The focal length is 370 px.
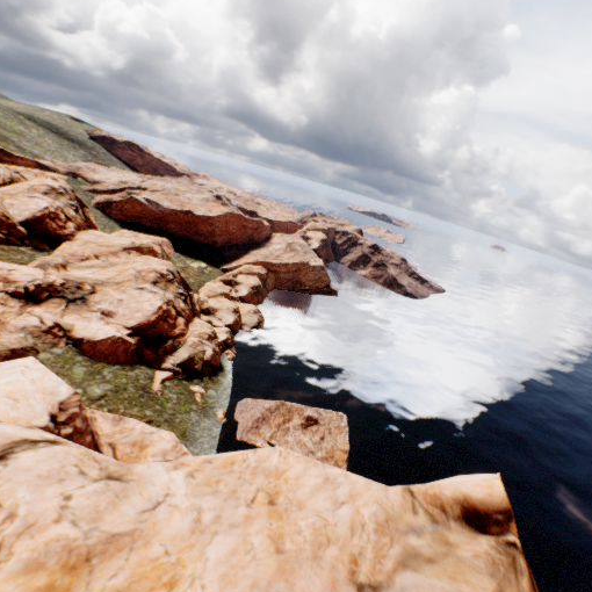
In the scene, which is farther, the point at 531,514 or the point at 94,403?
the point at 531,514

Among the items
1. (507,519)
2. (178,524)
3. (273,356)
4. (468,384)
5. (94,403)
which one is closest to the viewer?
(178,524)

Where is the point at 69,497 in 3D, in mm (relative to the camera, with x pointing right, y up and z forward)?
(-5012, -4499, 8191)

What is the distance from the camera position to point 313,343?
63327 mm

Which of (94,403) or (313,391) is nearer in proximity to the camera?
(94,403)

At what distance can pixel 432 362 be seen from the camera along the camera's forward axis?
68.1 metres

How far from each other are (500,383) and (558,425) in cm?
1141

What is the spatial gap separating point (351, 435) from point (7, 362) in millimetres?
36379

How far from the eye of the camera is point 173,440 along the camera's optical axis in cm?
2955

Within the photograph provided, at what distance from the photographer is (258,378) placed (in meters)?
49.4

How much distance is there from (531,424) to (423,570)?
195ft

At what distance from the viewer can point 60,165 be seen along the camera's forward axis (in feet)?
269

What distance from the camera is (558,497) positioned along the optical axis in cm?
4193

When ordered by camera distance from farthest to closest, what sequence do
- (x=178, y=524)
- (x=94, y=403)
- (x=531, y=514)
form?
(x=531, y=514) → (x=94, y=403) → (x=178, y=524)

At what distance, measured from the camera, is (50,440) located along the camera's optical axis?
9.92m

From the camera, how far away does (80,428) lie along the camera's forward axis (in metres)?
14.7

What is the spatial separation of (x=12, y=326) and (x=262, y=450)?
116ft

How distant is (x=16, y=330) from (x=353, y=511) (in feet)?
126

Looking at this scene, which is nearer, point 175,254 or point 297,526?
point 297,526

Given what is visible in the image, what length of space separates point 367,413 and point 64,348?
35693mm

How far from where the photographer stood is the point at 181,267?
7113 centimetres

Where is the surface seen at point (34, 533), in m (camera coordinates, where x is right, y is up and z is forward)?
(-5.04, -4.62, 7.13)

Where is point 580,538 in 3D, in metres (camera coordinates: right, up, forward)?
(30.50, -26.00, 36.81)
